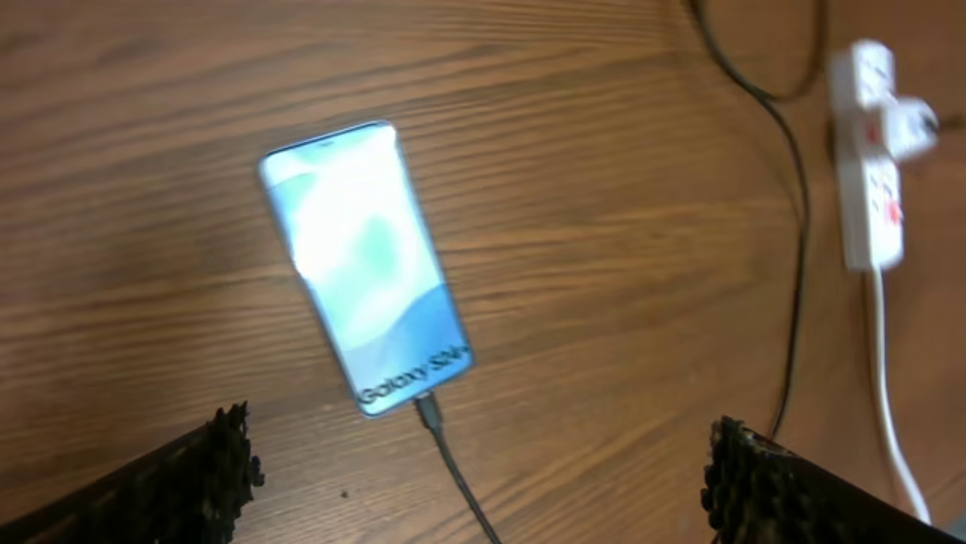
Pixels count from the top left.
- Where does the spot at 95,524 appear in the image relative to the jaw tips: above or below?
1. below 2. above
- 1
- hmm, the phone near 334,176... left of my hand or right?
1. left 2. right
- 1
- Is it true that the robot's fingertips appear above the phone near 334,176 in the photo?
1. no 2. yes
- 1
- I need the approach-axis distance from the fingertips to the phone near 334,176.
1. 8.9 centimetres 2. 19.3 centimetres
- 2
